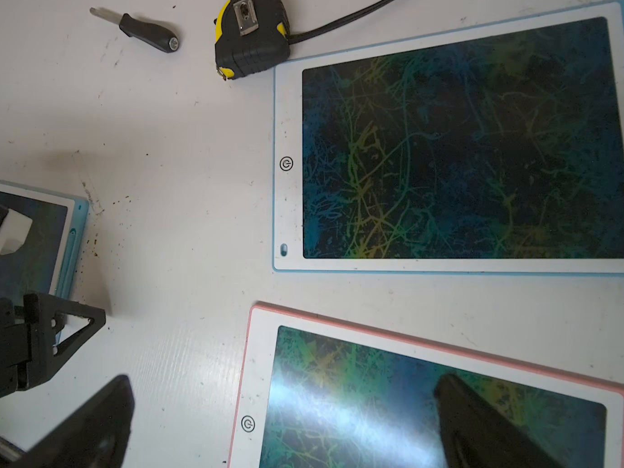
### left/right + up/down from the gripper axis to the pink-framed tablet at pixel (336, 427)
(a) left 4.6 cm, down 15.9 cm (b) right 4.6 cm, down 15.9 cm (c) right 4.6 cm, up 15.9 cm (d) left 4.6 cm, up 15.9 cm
(b) right 4.6 cm, down 15.9 cm

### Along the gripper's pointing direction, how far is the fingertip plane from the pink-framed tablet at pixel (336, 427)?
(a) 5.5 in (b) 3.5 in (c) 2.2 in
(b) 3.5 in

